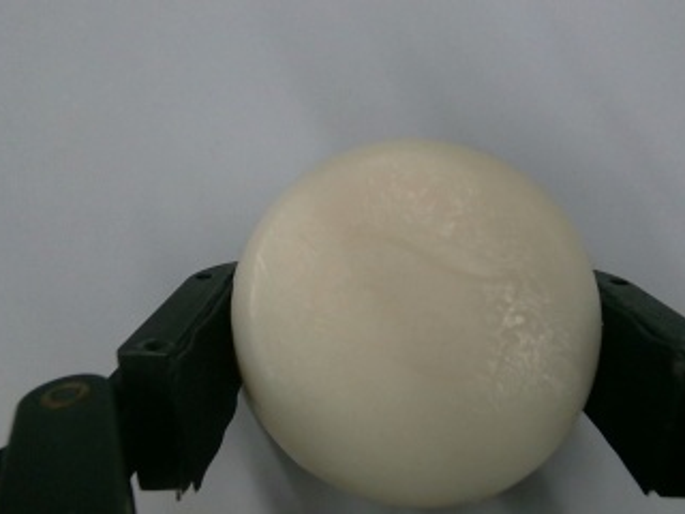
Operator: Which is nearest the camera out of the round cream soap bar at (418, 322) and the spot at pixel (202, 28)?
Robot: round cream soap bar at (418, 322)
Operator: Which is nearest the camera out of the spot at pixel (542, 95) and the spot at pixel (454, 341)?
Robot: spot at pixel (454, 341)
Operator: Which is nearest the camera out of the spot at pixel (442, 255) and the spot at pixel (80, 236)?
Robot: spot at pixel (442, 255)
Operator: Work out how far the spot at pixel (377, 386) is from the camera's viewpoint. Use centimetres.
Robot: 7.0
Operator: I'd like to know the distance between the round cream soap bar at (418, 322) and the spot at pixel (542, 95). Use centimetres.
Robot: 8.4
Operator: How distant is the spot at pixel (80, 236) from the spot at pixel (219, 283)? Use centimetres.
Robot: 5.3
Operator: Camera distance of the spot at pixel (219, 283)? Use centimetres.
Robot: 8.5
